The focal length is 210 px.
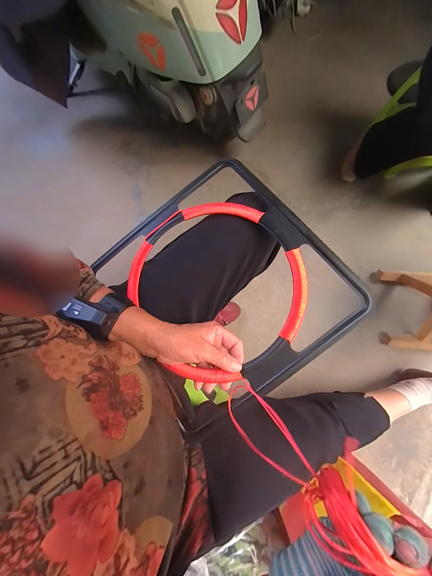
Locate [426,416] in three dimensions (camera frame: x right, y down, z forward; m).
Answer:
(0.645, 0.392, 0.647)

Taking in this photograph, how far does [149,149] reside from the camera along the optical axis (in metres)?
1.015

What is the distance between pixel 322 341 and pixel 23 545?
30.7 cm

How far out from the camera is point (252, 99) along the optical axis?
27.26 inches

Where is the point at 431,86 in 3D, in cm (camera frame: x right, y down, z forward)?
(63.1, -59.1, 61.9)

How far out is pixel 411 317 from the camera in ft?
2.339

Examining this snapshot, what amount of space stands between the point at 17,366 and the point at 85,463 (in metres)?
0.092

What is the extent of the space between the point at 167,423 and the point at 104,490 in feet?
0.311

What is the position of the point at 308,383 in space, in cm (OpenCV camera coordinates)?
(29.5, 30.7, 67.7)

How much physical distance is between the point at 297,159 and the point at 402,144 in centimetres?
37.4

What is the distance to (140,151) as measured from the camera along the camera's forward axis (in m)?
1.032

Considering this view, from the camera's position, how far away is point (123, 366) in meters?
0.257

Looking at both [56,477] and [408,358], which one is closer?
[56,477]

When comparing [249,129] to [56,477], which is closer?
[56,477]

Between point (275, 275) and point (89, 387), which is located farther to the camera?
point (275, 275)

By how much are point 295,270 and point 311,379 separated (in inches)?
20.87

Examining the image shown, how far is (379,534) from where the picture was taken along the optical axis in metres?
0.152

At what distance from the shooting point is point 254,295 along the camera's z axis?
0.775 metres

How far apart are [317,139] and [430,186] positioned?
503mm

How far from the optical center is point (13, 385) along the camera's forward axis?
0.159m

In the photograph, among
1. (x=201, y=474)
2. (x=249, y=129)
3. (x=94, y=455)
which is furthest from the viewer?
(x=249, y=129)

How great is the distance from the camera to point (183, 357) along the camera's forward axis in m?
0.276

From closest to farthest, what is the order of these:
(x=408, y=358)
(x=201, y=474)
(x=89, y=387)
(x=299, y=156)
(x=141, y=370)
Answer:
(x=89, y=387) < (x=141, y=370) < (x=201, y=474) < (x=408, y=358) < (x=299, y=156)
